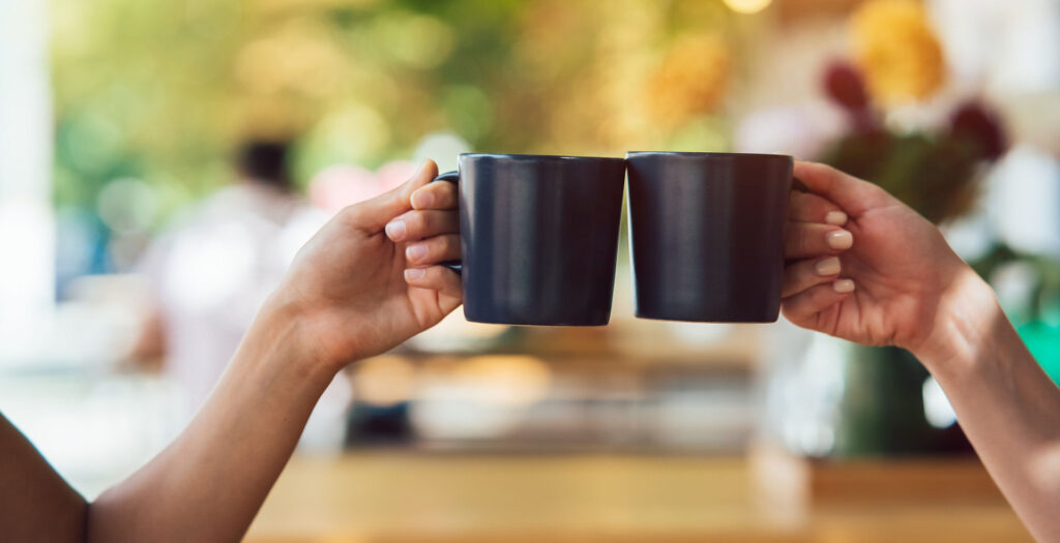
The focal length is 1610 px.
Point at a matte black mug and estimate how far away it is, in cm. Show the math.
Location: (538, 238)
Edges: (530, 155), (547, 323)
Span in pixels = √((547 - 530)² + (323 - 155)²) = 169 px
Real span ≈ 9.2 cm
Depth = focal length × real span / span in pixels = 1610 × 9.2 / 169 = 87.6 cm
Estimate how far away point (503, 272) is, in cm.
88.1
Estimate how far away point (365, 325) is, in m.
0.977
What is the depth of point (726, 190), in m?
0.885
